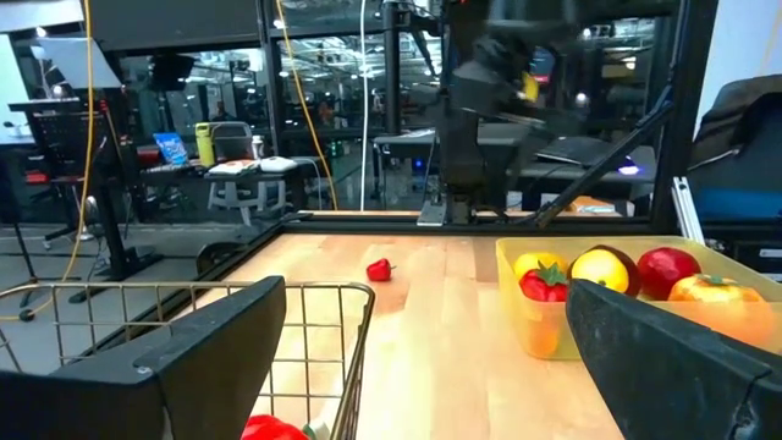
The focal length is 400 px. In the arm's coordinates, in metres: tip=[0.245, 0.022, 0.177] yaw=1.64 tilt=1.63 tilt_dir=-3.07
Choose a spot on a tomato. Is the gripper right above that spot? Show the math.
Tomato: pixel (737, 315)
Going straight down, the gripper lands: below the picture
Gap right in the picture ~ 0.298 m
Gap up in the picture ~ 0.223 m
Picture right, in the arm's axes = (cos(yaw), sin(yaw)) = (cos(1.64), sin(1.64)) = (-0.069, 0.998)
Picture up, in the arm's axes = (-sin(yaw), cos(yaw)) = (-0.998, -0.069)
Move = gap right * picture right + gap up * picture up = 0.298 * (-0.069, 0.998) + 0.223 * (-0.998, -0.069) = (-0.243, 0.282) m
Target = tip + move = (0.245, 0.022) + (-0.243, 0.282) = (0.002, 0.304) m
Length of the move = sqrt((-0.243)**2 + 0.282**2) = 0.372 m
Lined up (within 0.02 m)? 0.372 >= 0.02, so no
